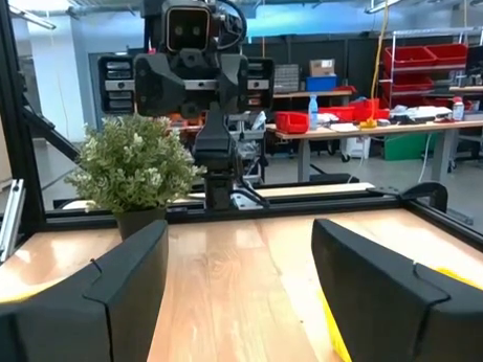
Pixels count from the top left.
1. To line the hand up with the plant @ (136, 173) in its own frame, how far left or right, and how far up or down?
The gripper should go 10.8 cm left and 10.5 cm down.
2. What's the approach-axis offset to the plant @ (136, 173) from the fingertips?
Estimated 34.0 cm.
